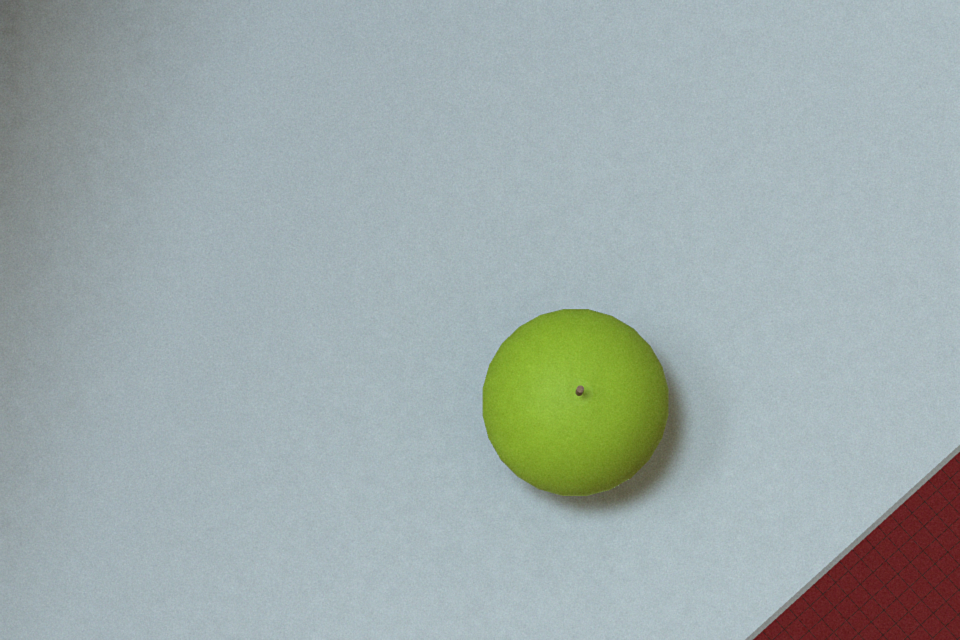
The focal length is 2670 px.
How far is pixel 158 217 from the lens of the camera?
38.85 inches

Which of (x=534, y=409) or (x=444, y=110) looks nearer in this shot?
(x=534, y=409)

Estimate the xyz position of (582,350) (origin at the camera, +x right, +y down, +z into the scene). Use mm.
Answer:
(35, 11, 921)

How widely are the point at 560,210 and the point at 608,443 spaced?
0.357ft

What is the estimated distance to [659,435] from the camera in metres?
0.936

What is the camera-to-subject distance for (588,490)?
935 millimetres

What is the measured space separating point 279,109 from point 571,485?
7.24 inches

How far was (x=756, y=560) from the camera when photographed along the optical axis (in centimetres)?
97.0

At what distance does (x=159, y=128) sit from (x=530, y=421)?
0.614 ft

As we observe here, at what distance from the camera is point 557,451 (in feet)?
3.018

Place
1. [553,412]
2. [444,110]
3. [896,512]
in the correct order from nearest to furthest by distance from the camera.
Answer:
1. [553,412]
2. [444,110]
3. [896,512]

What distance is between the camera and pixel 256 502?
38.27 inches

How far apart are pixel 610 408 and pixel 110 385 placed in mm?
190

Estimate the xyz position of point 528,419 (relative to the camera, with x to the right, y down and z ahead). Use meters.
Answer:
(0.017, 0.034, 0.920)

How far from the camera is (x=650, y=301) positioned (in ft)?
3.227

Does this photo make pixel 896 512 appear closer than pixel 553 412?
No

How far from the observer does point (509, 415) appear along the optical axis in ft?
3.035

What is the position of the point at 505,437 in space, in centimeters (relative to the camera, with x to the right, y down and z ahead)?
(0.9, 4.1, 92.9)

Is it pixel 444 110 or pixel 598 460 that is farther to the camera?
pixel 444 110

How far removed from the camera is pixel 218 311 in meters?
0.982

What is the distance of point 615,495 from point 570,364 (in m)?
0.075

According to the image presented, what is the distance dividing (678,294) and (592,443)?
9.1 centimetres

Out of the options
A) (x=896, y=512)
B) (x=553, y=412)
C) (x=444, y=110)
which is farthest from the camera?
(x=896, y=512)
